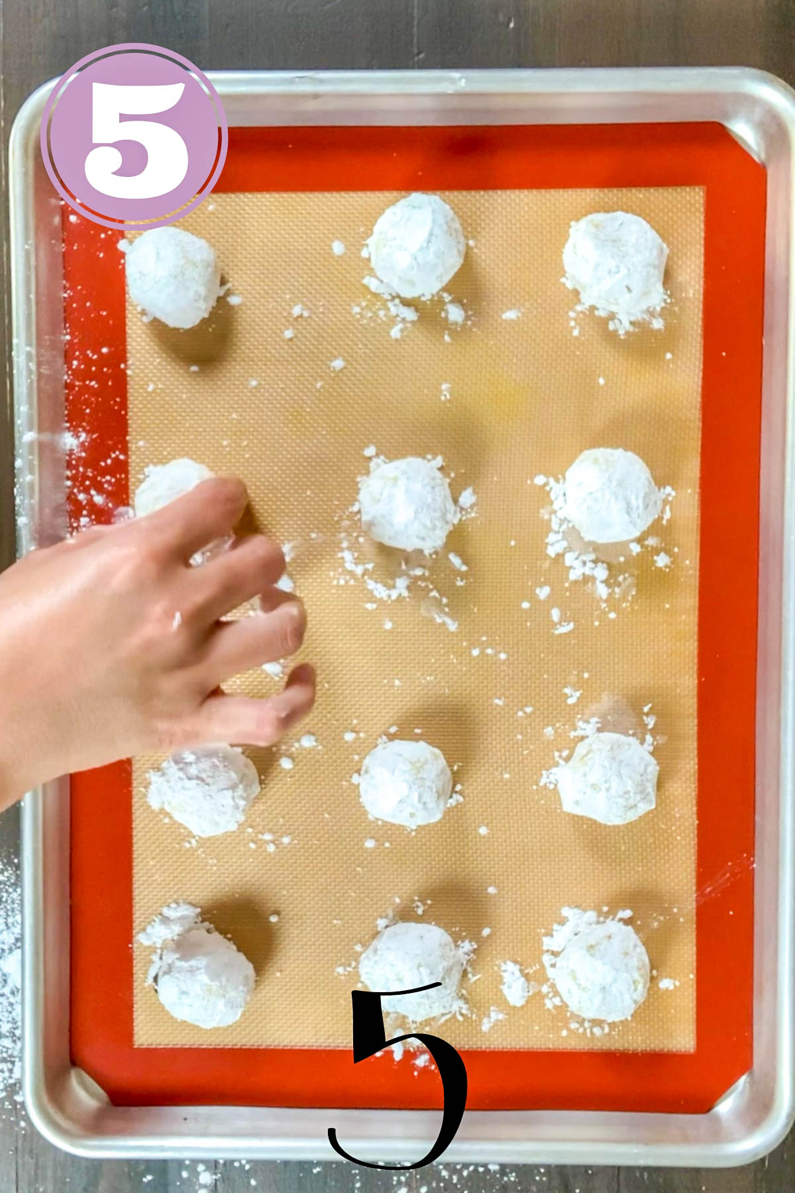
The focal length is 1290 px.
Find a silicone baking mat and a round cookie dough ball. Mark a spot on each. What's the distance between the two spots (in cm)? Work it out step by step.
Silicone baking mat: at (424, 659), depth ≈ 53.7 cm
Round cookie dough ball: at (197, 969), depth ≈ 51.9 cm
Gap in the image plane ≈ 15.4 cm
Depth gap = 53.7 - 51.9 = 1.8 cm
Total distance = √(gap in the image plane² + depth gap²) = √(15.4² + 1.8²) = 15.5 cm
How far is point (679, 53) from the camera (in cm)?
52.3
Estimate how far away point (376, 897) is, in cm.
54.1
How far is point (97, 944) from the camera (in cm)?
54.4
